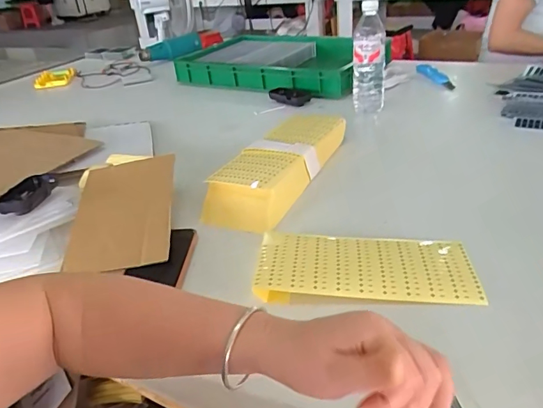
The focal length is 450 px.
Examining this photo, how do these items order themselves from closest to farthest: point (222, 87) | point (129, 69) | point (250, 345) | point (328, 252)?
1. point (250, 345)
2. point (328, 252)
3. point (222, 87)
4. point (129, 69)

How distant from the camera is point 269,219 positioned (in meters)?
0.668

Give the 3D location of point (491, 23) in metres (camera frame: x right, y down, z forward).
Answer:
(0.638, -0.523, 1.296)

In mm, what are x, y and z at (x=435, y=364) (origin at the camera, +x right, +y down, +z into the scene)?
(102, 99, 278)

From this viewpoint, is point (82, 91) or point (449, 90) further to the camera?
point (82, 91)

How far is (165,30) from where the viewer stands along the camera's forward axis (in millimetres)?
2581

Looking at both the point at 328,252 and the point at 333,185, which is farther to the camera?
the point at 333,185

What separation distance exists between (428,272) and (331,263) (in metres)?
0.111

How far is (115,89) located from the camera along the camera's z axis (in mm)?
1407

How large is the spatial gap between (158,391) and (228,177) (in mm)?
351

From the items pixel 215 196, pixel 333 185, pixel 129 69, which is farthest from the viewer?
pixel 129 69

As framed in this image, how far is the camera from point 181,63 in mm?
1265

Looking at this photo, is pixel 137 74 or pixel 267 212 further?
pixel 137 74

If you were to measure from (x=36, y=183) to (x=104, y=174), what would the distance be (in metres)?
0.100

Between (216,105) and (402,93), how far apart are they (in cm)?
48.8

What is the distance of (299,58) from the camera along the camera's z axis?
1.379 metres

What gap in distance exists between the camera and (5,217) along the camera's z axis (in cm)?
61.7

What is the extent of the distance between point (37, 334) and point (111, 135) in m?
0.772

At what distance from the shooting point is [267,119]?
41.21 inches

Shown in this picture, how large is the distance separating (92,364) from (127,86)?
47.75 inches

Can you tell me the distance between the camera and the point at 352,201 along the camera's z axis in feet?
2.290

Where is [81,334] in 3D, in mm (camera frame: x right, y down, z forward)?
(-144, 99, 339)

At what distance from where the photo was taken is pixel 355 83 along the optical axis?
957 millimetres
